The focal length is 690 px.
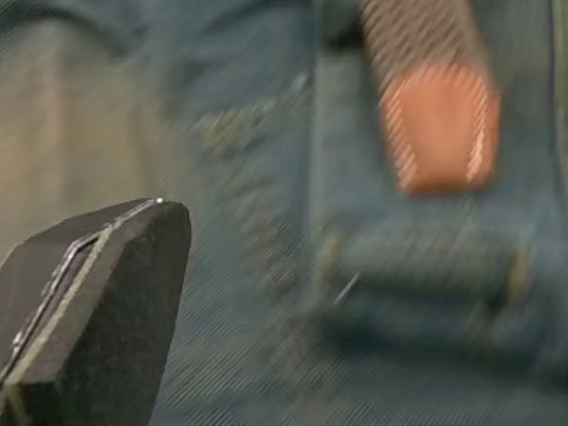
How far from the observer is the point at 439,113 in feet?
0.608

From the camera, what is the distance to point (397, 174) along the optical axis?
187 millimetres

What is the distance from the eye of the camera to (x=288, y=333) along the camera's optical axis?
16.5 cm

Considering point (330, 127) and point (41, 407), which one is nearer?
point (41, 407)

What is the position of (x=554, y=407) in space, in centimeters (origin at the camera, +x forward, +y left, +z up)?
(15.5, -6.3, -4.5)

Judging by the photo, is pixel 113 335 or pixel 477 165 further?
pixel 477 165

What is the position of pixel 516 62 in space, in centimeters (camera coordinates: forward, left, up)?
(21.2, -7.4, 4.8)

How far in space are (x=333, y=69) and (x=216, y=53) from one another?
3.6 cm

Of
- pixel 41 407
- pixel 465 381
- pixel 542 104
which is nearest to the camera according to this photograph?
pixel 41 407

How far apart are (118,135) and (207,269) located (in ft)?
0.164

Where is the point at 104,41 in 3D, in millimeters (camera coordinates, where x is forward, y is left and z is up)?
(211, 53, 51)

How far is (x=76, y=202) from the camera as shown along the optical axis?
0.186 metres

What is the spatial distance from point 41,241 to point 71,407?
2.1cm

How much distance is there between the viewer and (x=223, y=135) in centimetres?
20.1

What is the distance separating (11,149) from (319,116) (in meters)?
0.084

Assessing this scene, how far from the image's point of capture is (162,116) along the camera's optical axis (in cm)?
20.3

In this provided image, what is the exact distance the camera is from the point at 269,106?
20.8 centimetres

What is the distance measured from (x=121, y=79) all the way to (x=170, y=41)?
1.9 cm

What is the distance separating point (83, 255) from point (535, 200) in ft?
0.476

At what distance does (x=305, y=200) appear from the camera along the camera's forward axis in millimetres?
187

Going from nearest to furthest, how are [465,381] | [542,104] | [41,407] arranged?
1. [41,407]
2. [465,381]
3. [542,104]

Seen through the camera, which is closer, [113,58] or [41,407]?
[41,407]

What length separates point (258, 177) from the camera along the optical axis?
19.2 cm
